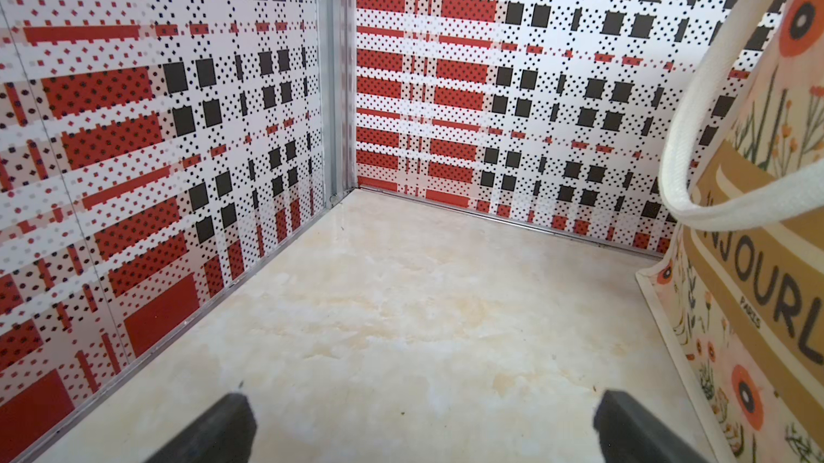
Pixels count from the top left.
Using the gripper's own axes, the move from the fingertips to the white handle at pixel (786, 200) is 5.6 inches to the right, 1.0 inches up and 2.6 inches forward.
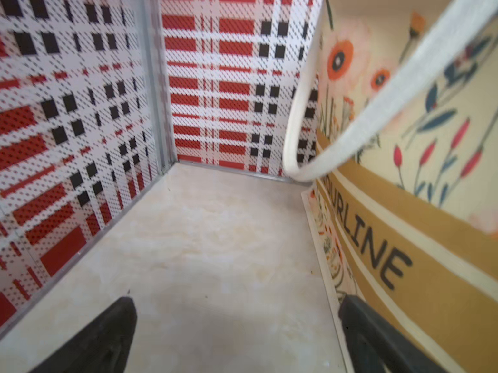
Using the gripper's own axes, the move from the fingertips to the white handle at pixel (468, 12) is 3.9 inches to the right, 4.3 inches up and 2.0 inches forward.
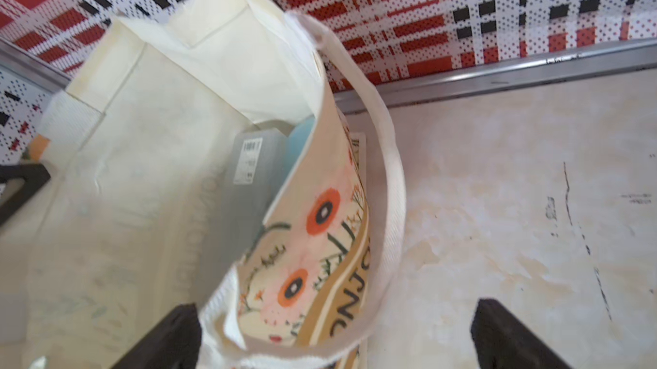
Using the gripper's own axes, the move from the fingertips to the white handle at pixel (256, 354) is 1.3 inches to the left, 2.1 inches down and 1.0 inches forward.
